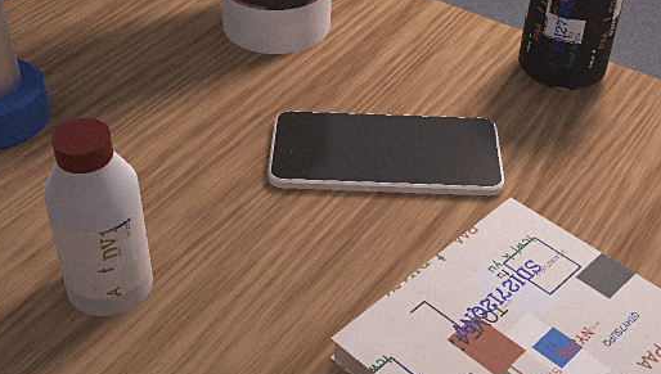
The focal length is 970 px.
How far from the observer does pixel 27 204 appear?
2.053ft

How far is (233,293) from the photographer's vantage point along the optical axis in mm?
573

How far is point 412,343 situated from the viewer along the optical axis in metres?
0.525

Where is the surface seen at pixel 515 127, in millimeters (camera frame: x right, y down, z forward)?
(132, -42, 692)

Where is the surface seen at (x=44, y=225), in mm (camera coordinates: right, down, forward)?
(-181, 24, 612)

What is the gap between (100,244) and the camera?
1.707ft

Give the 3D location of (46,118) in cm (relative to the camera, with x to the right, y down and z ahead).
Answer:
(-20.0, -4.8, 68.1)

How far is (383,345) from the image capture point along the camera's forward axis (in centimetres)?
52.4

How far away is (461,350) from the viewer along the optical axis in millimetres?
523

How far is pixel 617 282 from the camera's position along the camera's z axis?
1.840 feet

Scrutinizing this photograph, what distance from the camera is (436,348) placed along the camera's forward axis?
1.716ft

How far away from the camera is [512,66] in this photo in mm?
748
